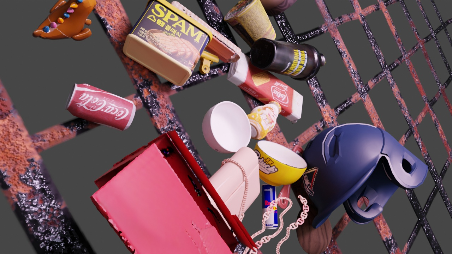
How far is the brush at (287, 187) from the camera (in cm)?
75.9
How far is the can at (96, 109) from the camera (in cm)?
51.9
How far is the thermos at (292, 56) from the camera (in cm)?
79.1
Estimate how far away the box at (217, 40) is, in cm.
68.6
